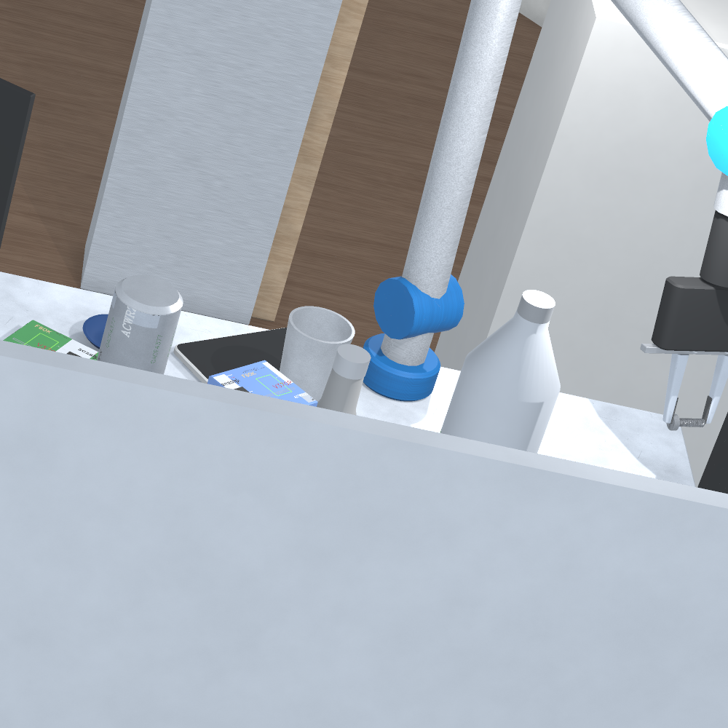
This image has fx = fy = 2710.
Pixel (384, 202): less than 40 feet from camera?
A. Yes B. No
A. Yes
hey which is further back, pixel (243, 318) or the cup at (313, 346)
A. the cup at (313, 346) B. pixel (243, 318)
B. pixel (243, 318)
Where along the depth axis is the bolt at (685, 423), counting from the camera?
A. 4.6 feet B. 8.1 feet
B. 8.1 feet
between pixel (307, 688) and pixel (480, 45) which is further from camera
A. pixel (480, 45) B. pixel (307, 688)
A. pixel (480, 45)
In this picture, how far from the camera is pixel (429, 301)?
A. 8.9 feet B. 2.2 feet C. 4.4 feet
A. 8.9 feet
